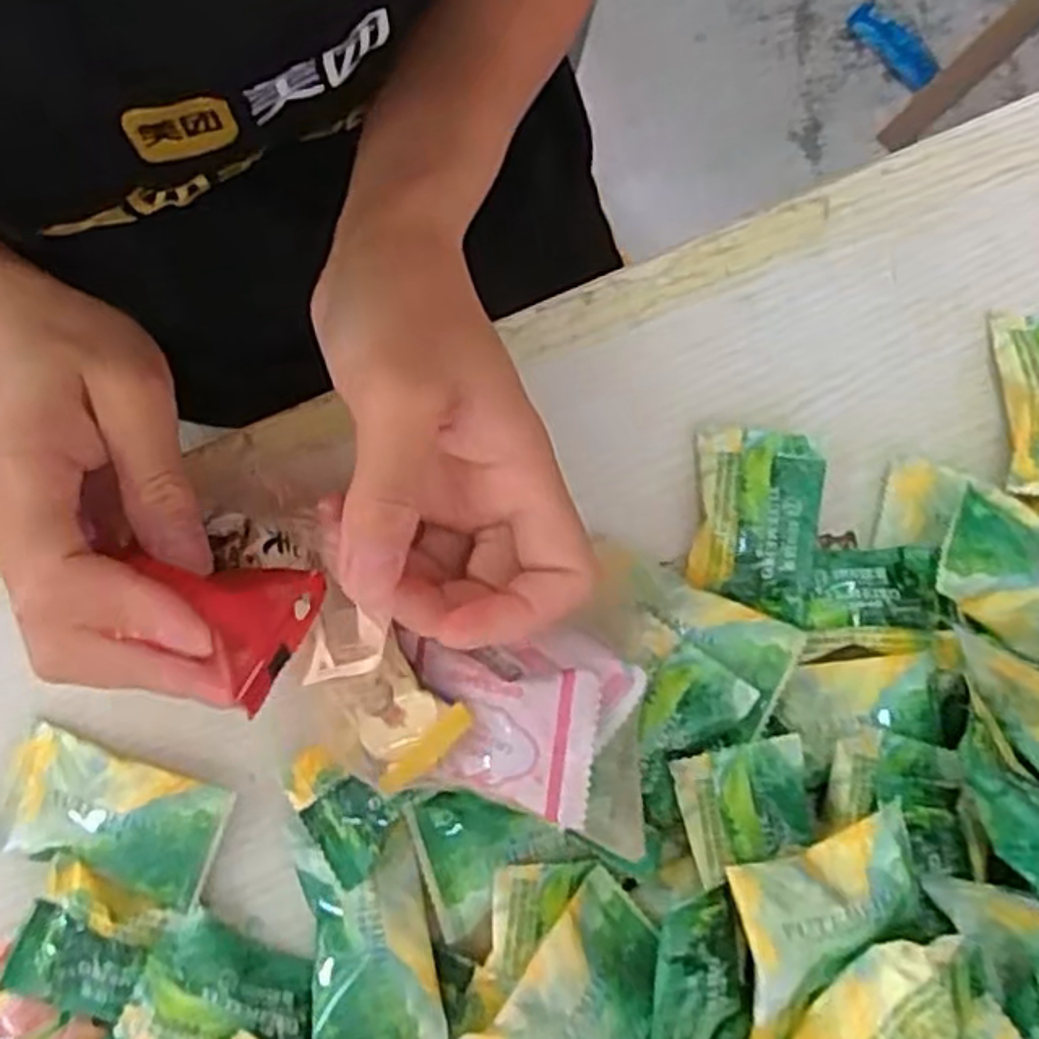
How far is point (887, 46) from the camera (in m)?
1.153
